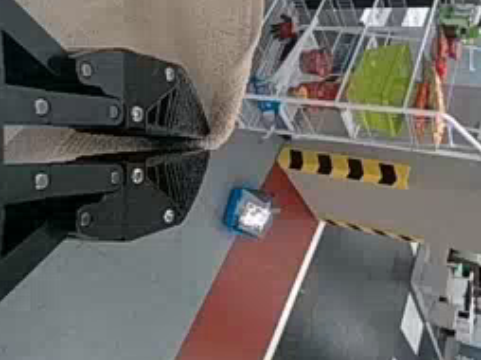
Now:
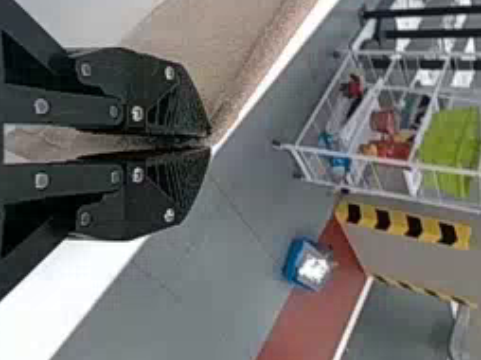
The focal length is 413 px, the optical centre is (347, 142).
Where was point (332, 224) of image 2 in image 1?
[275, 171]
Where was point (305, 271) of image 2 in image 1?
[246, 219]
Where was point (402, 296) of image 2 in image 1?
[356, 237]
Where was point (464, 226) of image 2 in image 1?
[404, 165]
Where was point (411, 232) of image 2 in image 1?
[353, 174]
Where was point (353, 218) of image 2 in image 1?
[296, 164]
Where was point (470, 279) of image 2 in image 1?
[413, 216]
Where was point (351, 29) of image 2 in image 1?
out of view
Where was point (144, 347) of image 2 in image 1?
[69, 303]
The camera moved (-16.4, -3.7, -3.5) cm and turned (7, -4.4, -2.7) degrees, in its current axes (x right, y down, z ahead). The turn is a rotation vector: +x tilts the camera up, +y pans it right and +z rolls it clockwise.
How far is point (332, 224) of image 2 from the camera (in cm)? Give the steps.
In image 1: (275, 171)
Lens distortion: small
With the camera's turn undone = (275, 171) rotated by (-7, 4.4, 2.7) degrees = (304, 219)
Parallax in x = 304 - 332 = -28 px
Pixels from centre = 304 - 347 = -43 px
Depth = (focal length · move right - pixels from centre · move ahead) / parallax = (413 · (-16.4) - (-43) · (-3.5)) / (-28) = (-6773.2 - 150.5) / (-28) = -6923.7 / (-28) = 247.3 cm
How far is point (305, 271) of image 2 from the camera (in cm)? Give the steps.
In image 1: (246, 219)
Lens distortion: small
With the camera's turn undone = (246, 219) rotated by (-7, 4.4, 2.7) degrees = (272, 267)
Parallax in x = 272 - 305 = -33 px
Pixels from centre = 272 - 347 = -75 px
Depth = (focal length · move right - pixels from centre · move ahead) / parallax = (413 · (-16.4) - (-75) · (-3.5)) / (-33) = (-6773.2 - 262.5) / (-33) = -7035.7 / (-33) = 213.2 cm
